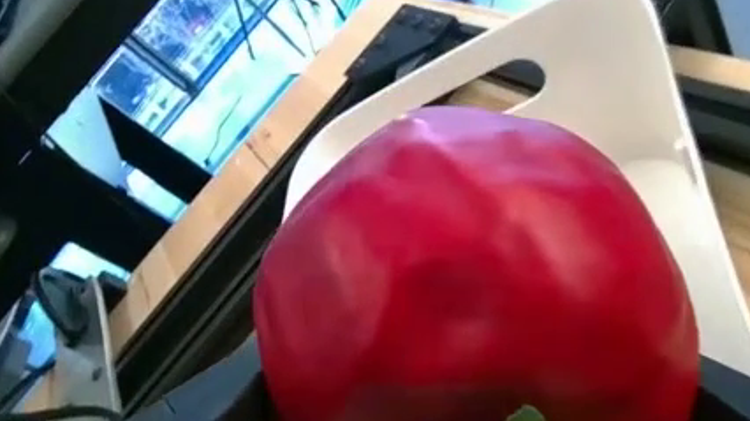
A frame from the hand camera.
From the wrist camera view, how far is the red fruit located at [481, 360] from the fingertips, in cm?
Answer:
About 4.1 centimetres straight-line.
